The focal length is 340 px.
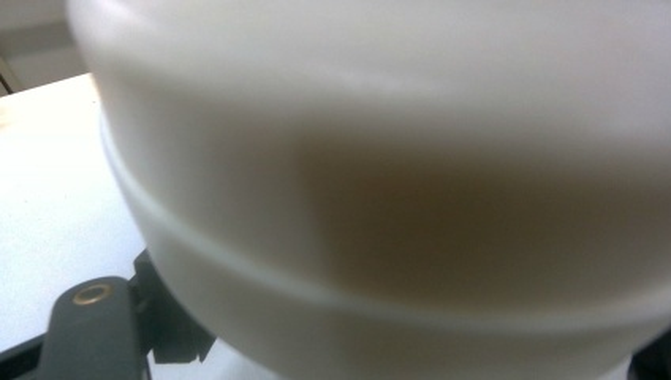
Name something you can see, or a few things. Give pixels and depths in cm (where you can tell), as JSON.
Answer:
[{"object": "white container", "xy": [396, 190]}, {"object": "bright tabletop", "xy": [49, 181], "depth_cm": 17.9}]

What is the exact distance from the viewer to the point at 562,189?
83 millimetres

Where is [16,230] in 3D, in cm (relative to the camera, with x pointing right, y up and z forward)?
(-14.5, -1.8, 15.4)

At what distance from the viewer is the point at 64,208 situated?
166 mm

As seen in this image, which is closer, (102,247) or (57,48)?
(102,247)

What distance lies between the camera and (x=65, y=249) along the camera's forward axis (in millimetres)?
148

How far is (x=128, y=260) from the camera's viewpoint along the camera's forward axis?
146 millimetres

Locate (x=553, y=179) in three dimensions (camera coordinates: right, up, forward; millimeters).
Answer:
(53, 3, 84)

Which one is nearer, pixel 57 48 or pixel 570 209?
pixel 570 209

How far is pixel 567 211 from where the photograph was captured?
0.265 ft

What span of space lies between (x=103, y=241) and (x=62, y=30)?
4.350 feet

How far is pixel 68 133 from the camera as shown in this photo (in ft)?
0.690

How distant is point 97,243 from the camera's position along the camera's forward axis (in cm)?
15.1

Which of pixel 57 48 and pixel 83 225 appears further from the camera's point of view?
pixel 57 48

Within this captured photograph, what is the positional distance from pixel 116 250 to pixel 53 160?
8.7 centimetres

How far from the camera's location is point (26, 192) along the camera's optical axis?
17.2 centimetres

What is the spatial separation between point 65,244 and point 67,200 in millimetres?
31
